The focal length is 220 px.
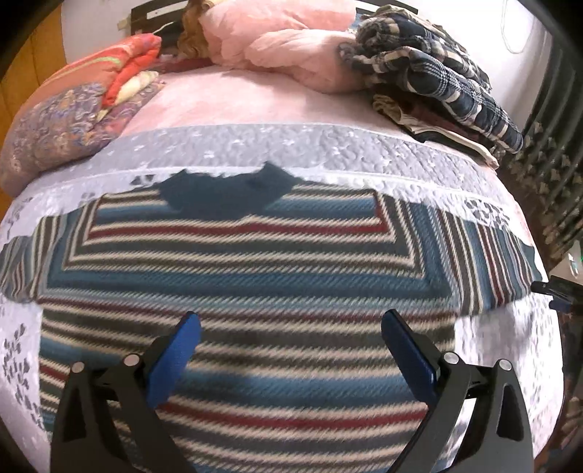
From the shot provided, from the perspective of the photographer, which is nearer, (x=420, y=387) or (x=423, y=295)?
(x=420, y=387)

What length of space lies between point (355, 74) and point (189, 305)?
0.655 meters

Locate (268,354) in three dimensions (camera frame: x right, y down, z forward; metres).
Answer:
(-0.020, 0.096, 0.182)

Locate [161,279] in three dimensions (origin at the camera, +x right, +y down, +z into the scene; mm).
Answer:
(-139, 35, 208)

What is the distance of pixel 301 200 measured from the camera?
27.4cm

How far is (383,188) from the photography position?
0.318m

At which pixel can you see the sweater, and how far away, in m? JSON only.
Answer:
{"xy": [233, 277], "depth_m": 0.219}

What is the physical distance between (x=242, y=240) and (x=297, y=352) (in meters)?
0.130

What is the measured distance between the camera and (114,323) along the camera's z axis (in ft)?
0.572

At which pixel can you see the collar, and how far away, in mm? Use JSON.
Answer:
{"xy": [222, 193], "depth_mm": 274}

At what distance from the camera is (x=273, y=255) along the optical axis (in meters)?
0.233

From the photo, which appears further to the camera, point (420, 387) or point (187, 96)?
point (187, 96)

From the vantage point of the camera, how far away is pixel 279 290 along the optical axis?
0.215m

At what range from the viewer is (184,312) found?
194 mm

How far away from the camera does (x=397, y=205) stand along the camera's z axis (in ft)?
0.939

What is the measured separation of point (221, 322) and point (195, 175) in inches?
8.55

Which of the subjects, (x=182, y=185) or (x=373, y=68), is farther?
(x=373, y=68)

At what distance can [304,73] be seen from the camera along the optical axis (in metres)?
0.510

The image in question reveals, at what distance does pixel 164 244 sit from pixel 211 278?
0.247ft

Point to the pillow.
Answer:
(62, 135)
